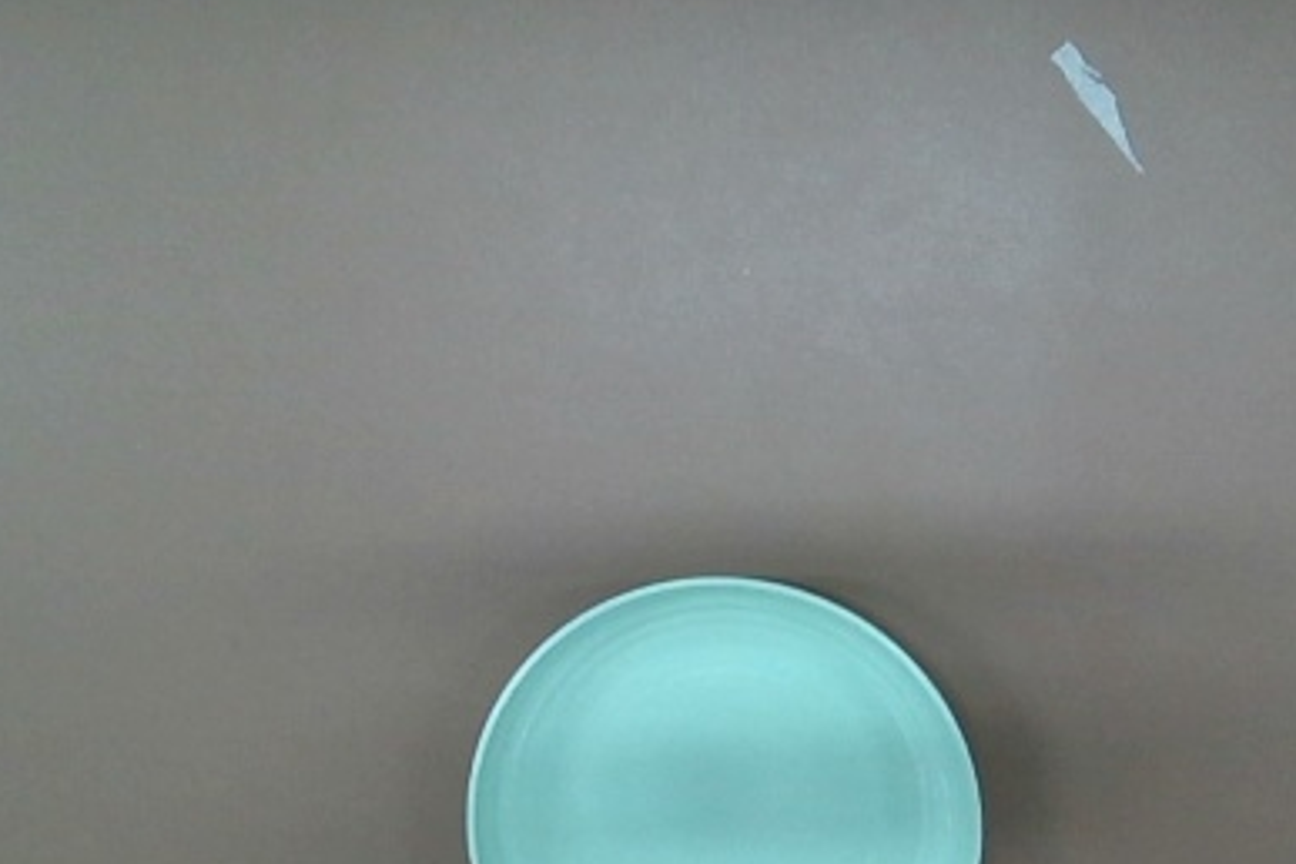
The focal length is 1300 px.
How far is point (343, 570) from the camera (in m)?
0.52
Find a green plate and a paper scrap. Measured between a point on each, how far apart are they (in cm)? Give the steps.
Green plate: at (725, 798), depth ~ 52.2 cm
Paper scrap: at (1096, 95), depth ~ 47.7 cm
Offset in the image plane ~ 30.1 cm
Depth offset = 52.2 - 47.7 = 4.5 cm
Total distance = sqrt(offset in the image plane**2 + depth offset**2) = sqrt(30.1**2 + 4.5**2) = 30.4 cm
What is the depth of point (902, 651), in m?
0.51
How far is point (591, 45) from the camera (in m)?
0.48
